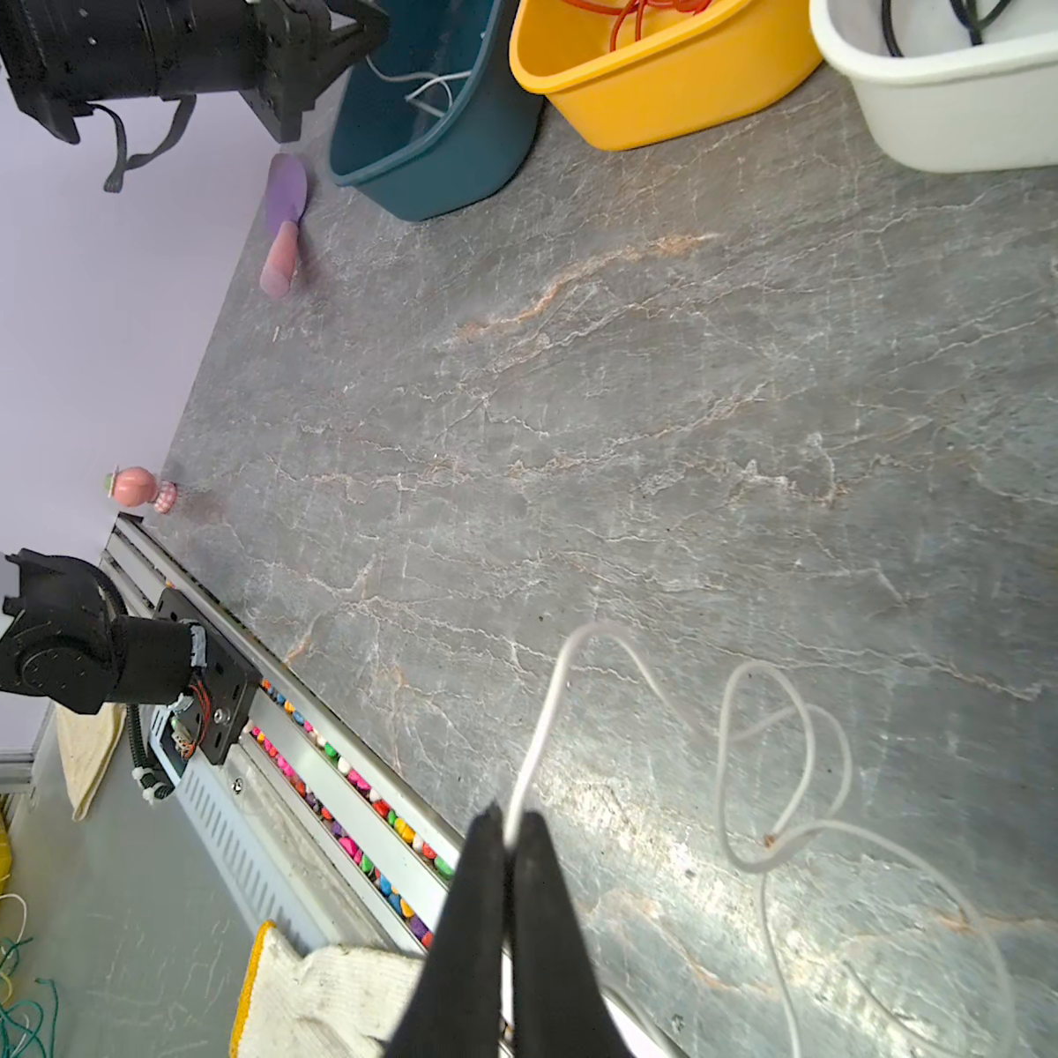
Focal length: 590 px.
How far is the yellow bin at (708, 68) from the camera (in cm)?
27.6
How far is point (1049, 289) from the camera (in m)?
0.196
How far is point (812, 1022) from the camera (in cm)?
18.8
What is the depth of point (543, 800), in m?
0.268
